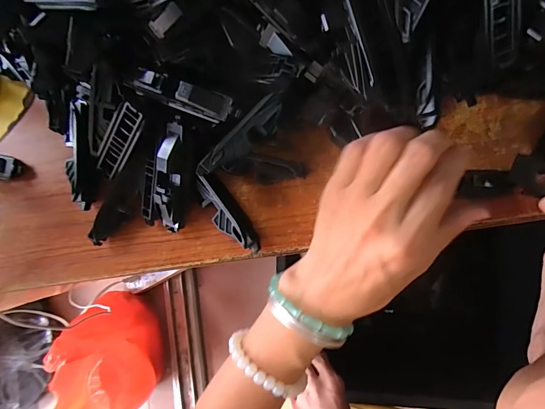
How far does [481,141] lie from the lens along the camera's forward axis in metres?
0.24

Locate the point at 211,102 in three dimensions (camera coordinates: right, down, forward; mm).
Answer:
(-37, -64, 236)

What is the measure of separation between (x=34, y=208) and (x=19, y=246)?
0.03m

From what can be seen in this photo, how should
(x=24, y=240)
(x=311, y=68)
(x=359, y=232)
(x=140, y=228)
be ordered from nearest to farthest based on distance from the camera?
1. (x=359, y=232)
2. (x=311, y=68)
3. (x=140, y=228)
4. (x=24, y=240)

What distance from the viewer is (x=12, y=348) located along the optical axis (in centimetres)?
94.8

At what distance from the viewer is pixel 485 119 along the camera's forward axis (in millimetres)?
243

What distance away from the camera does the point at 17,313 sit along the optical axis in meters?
0.89

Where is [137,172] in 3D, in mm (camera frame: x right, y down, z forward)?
(-97, -23, 277)

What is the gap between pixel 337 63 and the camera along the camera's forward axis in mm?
197

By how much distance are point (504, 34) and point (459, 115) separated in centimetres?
6.0

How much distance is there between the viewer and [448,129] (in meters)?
0.25

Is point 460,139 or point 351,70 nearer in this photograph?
point 351,70

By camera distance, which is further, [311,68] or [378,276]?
[311,68]

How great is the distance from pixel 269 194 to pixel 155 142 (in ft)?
0.28

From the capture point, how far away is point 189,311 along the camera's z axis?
0.89 meters

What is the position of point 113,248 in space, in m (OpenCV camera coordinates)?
(-0.123, 0.035, 0.299)

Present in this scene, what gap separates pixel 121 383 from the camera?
0.75 m

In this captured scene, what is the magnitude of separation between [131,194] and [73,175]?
50mm

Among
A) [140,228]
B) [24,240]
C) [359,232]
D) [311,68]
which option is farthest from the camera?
[24,240]

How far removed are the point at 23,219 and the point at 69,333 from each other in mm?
481

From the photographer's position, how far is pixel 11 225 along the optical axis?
324 millimetres

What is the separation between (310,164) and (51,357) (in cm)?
64.3

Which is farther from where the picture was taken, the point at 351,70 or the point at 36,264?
the point at 36,264
